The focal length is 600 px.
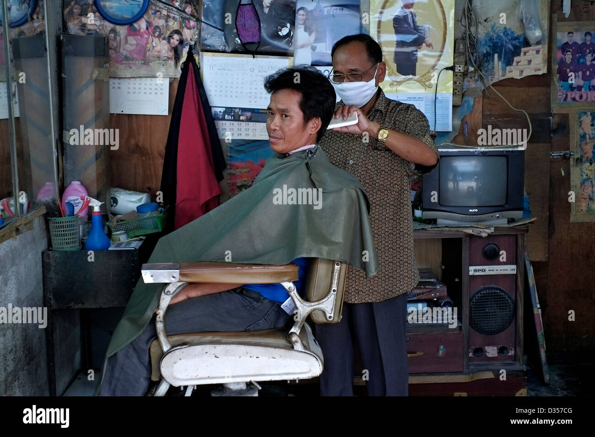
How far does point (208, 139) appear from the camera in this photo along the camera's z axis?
3129 millimetres

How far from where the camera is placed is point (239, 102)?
3.21 metres

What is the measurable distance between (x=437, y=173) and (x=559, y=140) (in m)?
0.88

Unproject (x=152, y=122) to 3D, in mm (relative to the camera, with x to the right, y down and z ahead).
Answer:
(-770, -511, 3188)

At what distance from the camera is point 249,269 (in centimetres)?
176

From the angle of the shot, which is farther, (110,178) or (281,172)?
(110,178)

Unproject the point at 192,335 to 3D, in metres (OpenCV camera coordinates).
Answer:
(-0.32, 0.36, 1.84)

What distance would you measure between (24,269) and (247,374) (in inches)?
46.9

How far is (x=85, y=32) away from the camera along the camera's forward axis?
3043 mm

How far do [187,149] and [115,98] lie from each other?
1.61 ft

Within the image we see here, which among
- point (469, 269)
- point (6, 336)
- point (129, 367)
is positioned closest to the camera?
point (129, 367)

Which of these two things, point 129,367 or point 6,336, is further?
point 6,336

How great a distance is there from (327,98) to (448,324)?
4.54 ft

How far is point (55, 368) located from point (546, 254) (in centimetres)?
261

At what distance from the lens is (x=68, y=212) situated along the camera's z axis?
111 inches

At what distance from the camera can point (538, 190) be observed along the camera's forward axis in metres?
3.32

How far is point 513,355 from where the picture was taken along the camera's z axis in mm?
2965

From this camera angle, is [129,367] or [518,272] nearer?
[129,367]

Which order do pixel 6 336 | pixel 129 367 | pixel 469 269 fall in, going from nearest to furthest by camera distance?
pixel 129 367
pixel 6 336
pixel 469 269

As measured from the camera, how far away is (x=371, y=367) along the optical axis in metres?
2.21

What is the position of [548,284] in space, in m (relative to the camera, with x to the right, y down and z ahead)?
(1.42, 0.37, 3.40)

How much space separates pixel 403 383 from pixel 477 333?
0.90 meters

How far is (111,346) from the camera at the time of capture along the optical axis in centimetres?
181
